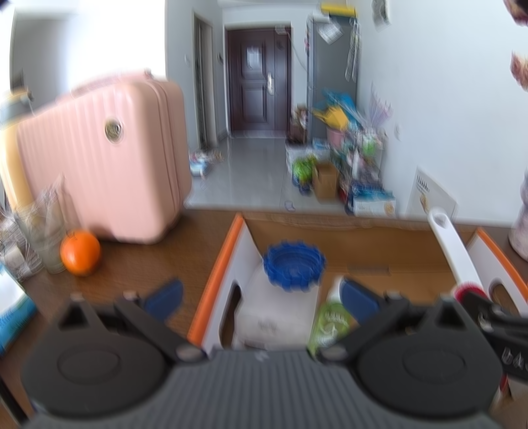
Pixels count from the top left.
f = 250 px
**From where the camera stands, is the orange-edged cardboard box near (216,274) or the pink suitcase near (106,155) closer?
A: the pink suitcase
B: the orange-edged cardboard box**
B: the orange-edged cardboard box

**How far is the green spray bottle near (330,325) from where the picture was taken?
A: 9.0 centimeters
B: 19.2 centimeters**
B: 19.2 centimeters

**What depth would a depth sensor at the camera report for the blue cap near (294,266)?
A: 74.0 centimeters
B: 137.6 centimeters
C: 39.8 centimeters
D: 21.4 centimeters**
D: 21.4 centimeters

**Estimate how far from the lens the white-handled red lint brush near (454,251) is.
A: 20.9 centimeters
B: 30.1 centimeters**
A: 20.9 centimeters

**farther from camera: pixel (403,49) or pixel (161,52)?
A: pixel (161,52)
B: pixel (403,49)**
A: pixel (161,52)

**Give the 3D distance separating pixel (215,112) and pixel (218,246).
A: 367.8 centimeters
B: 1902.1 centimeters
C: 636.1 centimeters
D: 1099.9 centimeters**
A: 367.8 centimeters

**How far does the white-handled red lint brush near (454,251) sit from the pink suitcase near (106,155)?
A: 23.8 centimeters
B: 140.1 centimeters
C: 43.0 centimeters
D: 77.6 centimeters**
C: 43.0 centimeters

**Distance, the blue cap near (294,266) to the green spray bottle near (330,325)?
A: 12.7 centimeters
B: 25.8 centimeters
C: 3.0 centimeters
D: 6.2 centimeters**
D: 6.2 centimeters

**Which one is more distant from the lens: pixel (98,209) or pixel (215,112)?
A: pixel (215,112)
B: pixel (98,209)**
A: pixel (215,112)

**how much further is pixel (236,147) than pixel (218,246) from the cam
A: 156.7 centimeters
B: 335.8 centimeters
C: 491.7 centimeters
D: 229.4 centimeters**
B: 335.8 centimeters

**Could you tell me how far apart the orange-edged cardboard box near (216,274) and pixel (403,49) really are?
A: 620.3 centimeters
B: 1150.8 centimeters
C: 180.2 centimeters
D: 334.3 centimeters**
C: 180.2 centimeters

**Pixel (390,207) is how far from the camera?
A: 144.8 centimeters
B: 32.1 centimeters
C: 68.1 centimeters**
A: 144.8 centimeters

